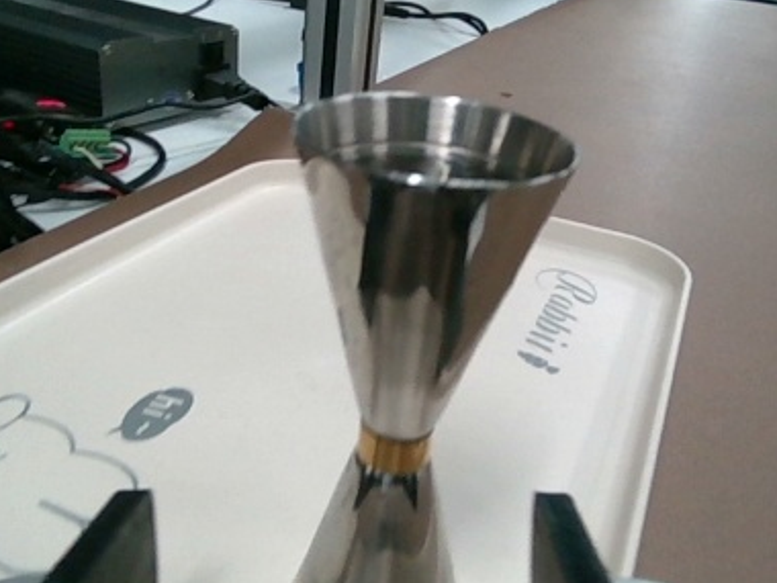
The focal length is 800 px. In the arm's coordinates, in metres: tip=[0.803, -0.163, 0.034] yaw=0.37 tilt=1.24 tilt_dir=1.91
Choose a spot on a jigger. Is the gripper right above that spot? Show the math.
Jigger: pixel (418, 369)
Spot straight below the gripper: (342, 552)
Offset right in the image ≈ 0.010 m
Offset up in the image ≈ -0.009 m, ignoring height (the point only appears above the landing spot because of the viewpoint)
Image right, in the arm's axes = (cos(yaw), sin(yaw)) = (cos(0.37), sin(0.37)) = (0.932, 0.362)
Image up, in the arm's axes = (-sin(yaw), cos(yaw)) = (-0.362, 0.932)
Move = offset right · image right + offset up · image up = 0.010 · (0.932, 0.362) + (-0.009) · (-0.362, 0.932) = (0.013, -0.005) m
Target = tip + move = (0.803, -0.163) + (0.013, -0.005) = (0.816, -0.168) m
Distance to move = √(0.013² + (-0.005)²) = 0.014 m
Lined up (within 0.02 m)? 0.014 < 0.02, so yes
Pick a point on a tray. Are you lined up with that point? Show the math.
Tray: pixel (591, 303)
Spot straight below the gripper: (342, 552)
Offset right in the image ≈ 0.095 m
Offset up in the image ≈ 0.169 m
Image right, in the arm's axes = (cos(yaw), sin(yaw)) = (cos(0.37), sin(0.37)) = (0.932, 0.362)
Image up, in the arm's axes = (-sin(yaw), cos(yaw)) = (-0.362, 0.932)
Move = offset right · image right + offset up · image up = 0.095 · (0.932, 0.362) + 0.169 · (-0.362, 0.932) = (0.027, 0.192) m
Target = tip + move = (0.803, -0.163) + (0.027, 0.192) = (0.830, 0.029) m
Distance to move = √(0.027² + 0.192²) = 0.194 m
Lined up (within 0.02 m)? 0.194 ≥ 0.02, so no
